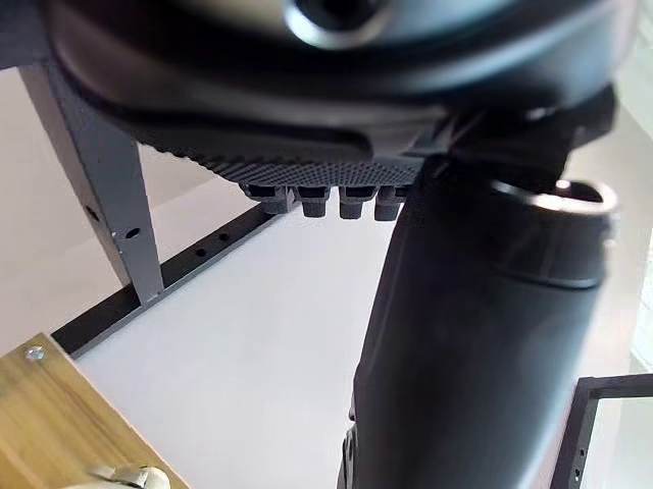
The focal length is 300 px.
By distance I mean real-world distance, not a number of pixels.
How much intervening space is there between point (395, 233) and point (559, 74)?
3.5 cm

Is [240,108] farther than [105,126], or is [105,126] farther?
[105,126]

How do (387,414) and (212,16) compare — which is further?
(387,414)

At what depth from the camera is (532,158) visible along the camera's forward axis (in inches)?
1.76

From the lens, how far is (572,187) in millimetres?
47

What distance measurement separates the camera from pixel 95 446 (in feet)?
0.443

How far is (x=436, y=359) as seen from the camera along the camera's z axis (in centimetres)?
5.3

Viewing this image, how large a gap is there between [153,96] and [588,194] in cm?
7.3

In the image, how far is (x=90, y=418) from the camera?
13.9 centimetres

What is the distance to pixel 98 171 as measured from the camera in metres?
0.090

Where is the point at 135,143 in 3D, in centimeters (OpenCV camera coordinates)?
(-5.9, -3.4, 8.8)

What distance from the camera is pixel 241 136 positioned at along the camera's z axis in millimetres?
49

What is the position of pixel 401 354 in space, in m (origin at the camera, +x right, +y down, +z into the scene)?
(0.012, 0.017, 0.057)

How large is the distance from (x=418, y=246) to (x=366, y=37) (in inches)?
1.25

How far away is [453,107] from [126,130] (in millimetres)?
55

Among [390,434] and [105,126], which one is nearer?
[390,434]

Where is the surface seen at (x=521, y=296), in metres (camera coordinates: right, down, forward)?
(0.027, 0.005, 0.046)

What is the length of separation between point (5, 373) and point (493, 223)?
0.657 feet

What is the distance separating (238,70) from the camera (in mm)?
40

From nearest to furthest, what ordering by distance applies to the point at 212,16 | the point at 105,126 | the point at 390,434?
the point at 212,16
the point at 390,434
the point at 105,126

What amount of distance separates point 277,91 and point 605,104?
0.046 metres

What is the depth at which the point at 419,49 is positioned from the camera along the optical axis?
0.037 meters

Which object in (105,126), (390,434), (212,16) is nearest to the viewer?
(212,16)
